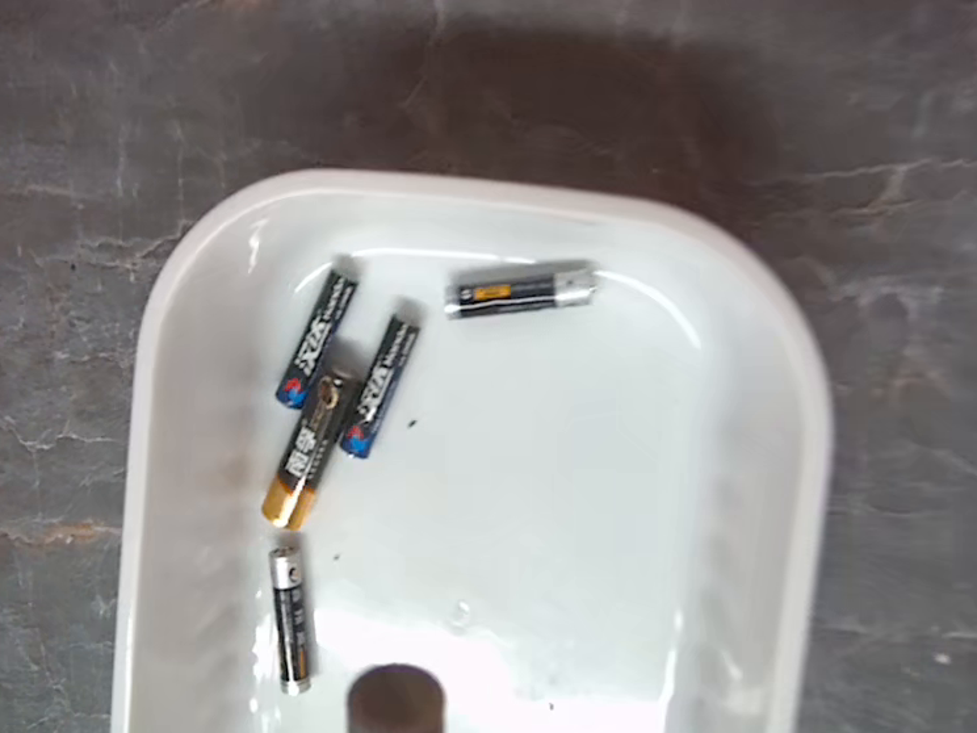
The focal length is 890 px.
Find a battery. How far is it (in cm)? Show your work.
Position in the image: (331, 306)
Edges: (287, 406), (347, 270)
Apparent size = √((347 − 287)² + (406 − 270)²) = 149 px
Physical size ≈ 4.3 cm
Depth = focal length × physical size ÷ apparent size = 890 × 4.3 ÷ 149 = 25.7 cm
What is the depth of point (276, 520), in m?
0.273
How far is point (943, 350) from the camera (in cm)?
24.4
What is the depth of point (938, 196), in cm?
24.1
